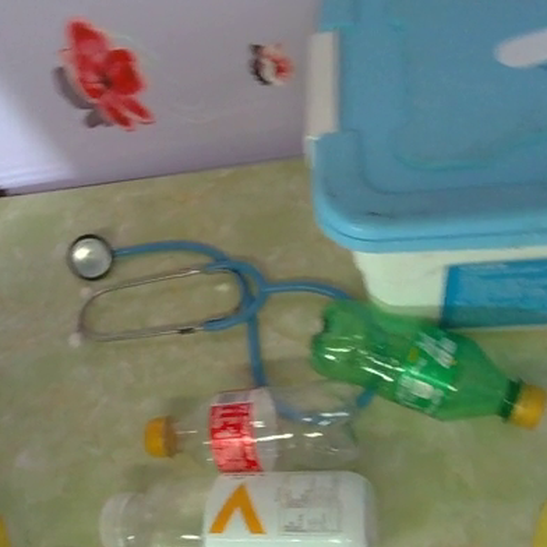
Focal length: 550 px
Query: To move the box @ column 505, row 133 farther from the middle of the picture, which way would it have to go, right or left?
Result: right
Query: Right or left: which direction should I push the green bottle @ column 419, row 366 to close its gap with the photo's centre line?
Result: left
